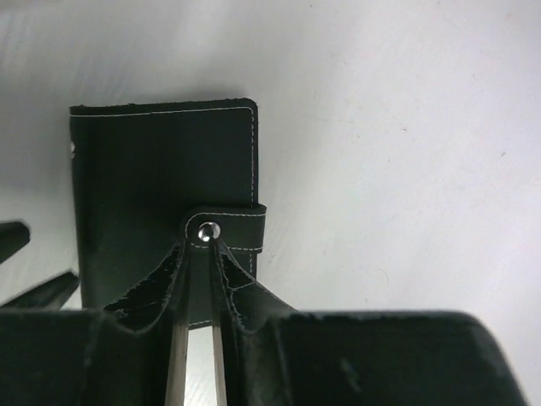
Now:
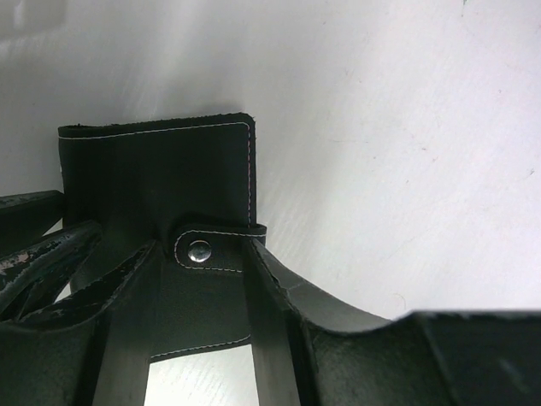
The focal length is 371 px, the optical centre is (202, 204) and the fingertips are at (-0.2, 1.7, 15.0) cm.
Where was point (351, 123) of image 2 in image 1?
[337, 103]
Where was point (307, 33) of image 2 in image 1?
[295, 16]
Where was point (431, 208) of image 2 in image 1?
[411, 187]
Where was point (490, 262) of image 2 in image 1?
[466, 240]
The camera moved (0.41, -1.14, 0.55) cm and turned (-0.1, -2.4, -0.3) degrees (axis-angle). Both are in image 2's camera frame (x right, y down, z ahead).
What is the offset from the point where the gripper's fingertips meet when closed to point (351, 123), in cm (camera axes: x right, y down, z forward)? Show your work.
Same point in image 1: (337, 103)
Lens distortion: small
With the camera's turn undone = (337, 103) rotated by (0.1, 2.4, 0.3) degrees = (355, 101)
Disparity in y = 101 - 123 = -22 px
Pixels from centre = 101 - 204 = -103 px
Depth = (focal length · move down - pixels from centre · move ahead) / disparity = (371 · (-1.14) - (-103) · 0.55) / (-22) = (-422.94 - (-56.65)) / (-22) = -366.29 / (-22) = 16.6 cm
Right of the camera = (x - centre x) · depth / focal length = (351 - 202) · 16.6 / 371 = 6.7 cm
Down from the camera = (y - centre y) · depth / focal length = (123 - 204) · 16.6 / 371 = -3.6 cm
From the fingertips = (right, down, depth) - fingertips = (6.7, -3.6, 16.6) - (-0.2, 1.7, 15.0) = (6.9, -5.3, 1.6) cm
If I closed now, would that point be between the fingertips? no
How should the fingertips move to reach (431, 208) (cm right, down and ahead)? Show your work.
Same point in image 1: (411, 187)
Lens distortion: small
With the camera's turn undone = (411, 187) rotated by (0.1, 2.4, 0.3) degrees = (432, 187)
Disparity in y = 187 - 208 = -21 px
Pixels from centre = 187 - 204 = -17 px
Depth = (focal length · move down - pixels from centre · move ahead) / disparity = (371 · (-1.14) - (-17) · 0.55) / (-21) = (-422.94 - (-9.35)) / (-21) = -413.59 / (-21) = 19.7 cm
Right of the camera ≈ 12.3 cm
Down from the camera ≈ 0.3 cm
From the fingertips = (right, down, depth) - fingertips = (12.3, 0.3, 19.7) - (-0.2, 1.7, 15.0) = (12.5, -1.4, 4.7) cm
If I closed now, would that point be between the fingertips? no
